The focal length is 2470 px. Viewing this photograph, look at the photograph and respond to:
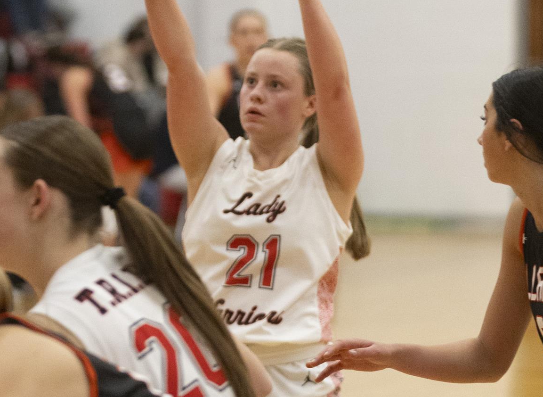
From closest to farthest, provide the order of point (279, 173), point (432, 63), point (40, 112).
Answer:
point (279, 173)
point (40, 112)
point (432, 63)

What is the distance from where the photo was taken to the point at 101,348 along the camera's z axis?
364 centimetres

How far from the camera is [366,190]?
87.9ft

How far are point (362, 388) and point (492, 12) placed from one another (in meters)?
13.6

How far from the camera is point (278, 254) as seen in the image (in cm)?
580

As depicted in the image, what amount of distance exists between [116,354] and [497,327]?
6.15 ft

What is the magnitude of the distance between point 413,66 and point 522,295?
20.7 m

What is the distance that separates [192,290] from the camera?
387cm

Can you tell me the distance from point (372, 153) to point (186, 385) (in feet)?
75.0

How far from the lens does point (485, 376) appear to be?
17.7ft

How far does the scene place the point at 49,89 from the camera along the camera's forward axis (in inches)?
910

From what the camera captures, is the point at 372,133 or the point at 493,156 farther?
the point at 372,133

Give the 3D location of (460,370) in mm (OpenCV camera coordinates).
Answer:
(411, 374, 5374)

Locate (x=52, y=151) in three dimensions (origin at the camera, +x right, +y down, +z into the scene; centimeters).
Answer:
(-34, -7, 387)

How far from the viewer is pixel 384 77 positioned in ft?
85.9

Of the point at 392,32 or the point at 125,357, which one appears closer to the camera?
the point at 125,357

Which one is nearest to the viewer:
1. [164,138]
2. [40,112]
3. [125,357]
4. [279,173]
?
[125,357]

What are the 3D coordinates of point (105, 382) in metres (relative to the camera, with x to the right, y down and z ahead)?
(-0.23, 0.25, 3.41)

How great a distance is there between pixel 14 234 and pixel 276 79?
7.21 feet

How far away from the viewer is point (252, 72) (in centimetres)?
604

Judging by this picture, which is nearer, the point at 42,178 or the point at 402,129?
the point at 42,178

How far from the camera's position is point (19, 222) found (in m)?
3.86

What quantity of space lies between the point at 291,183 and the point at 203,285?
6.53ft
